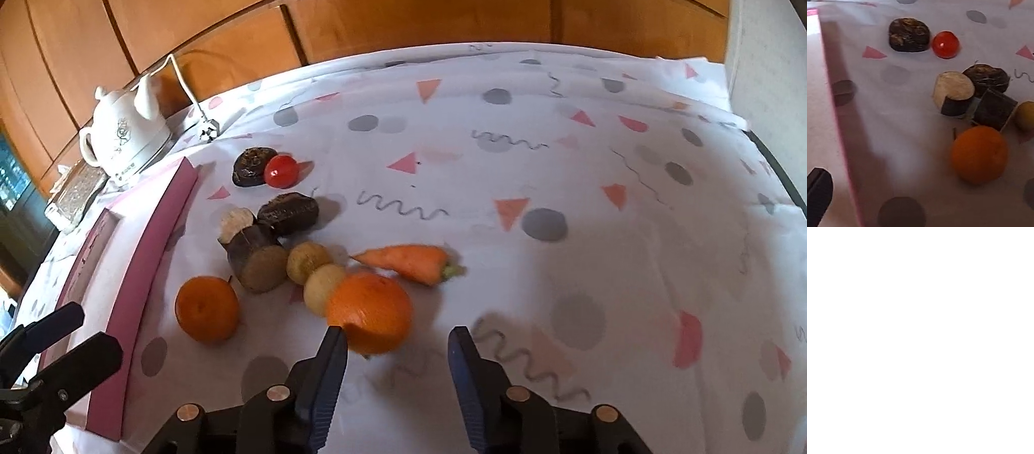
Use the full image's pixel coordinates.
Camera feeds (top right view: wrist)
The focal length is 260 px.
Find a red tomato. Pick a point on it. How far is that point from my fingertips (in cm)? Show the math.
Where the fingertips would meet: pixel (933, 162), depth ~ 13.1 cm
Red tomato: pixel (946, 44), depth ~ 26.1 cm
Forward = object depth - fingertip depth = 26.1 - 13.1 = 13.0 cm
Right of the fingertips ~ 1.3 cm
Down from the fingertips ~ -8.6 cm
Total distance = sqrt(forward**2 + right**2 + down**2) = sqrt(13.0**2 + 1.3**2 + (-8.6)**2) = 15.6 cm
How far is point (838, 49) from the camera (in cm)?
25.5
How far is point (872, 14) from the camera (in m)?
0.302
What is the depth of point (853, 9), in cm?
29.8
